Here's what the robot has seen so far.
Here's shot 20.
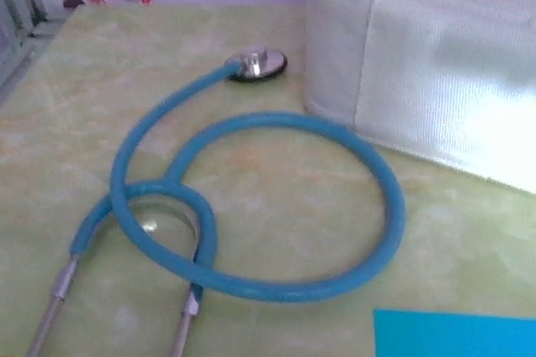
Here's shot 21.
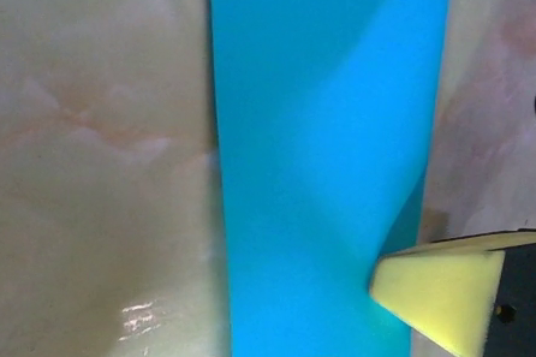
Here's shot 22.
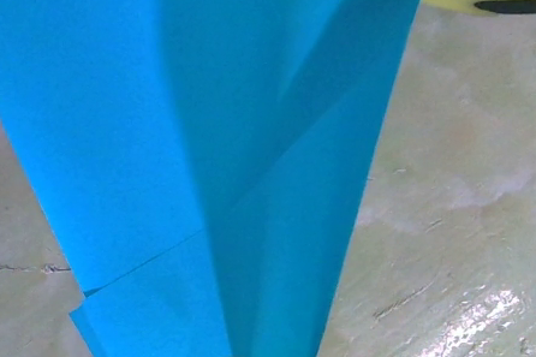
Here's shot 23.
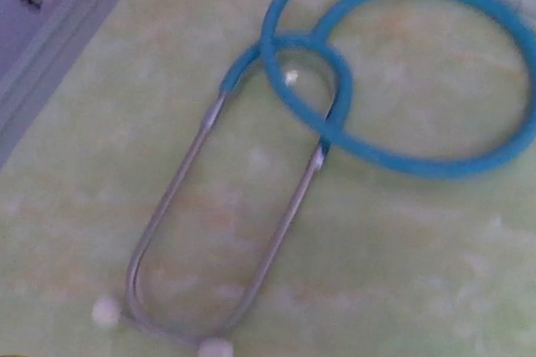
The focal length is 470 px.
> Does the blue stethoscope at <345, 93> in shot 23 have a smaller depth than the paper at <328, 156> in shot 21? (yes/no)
No.
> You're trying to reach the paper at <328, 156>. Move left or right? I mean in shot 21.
Right.
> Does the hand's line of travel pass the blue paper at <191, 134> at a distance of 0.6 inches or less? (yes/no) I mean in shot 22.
No.
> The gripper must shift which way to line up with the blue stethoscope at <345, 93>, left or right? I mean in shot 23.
Right.
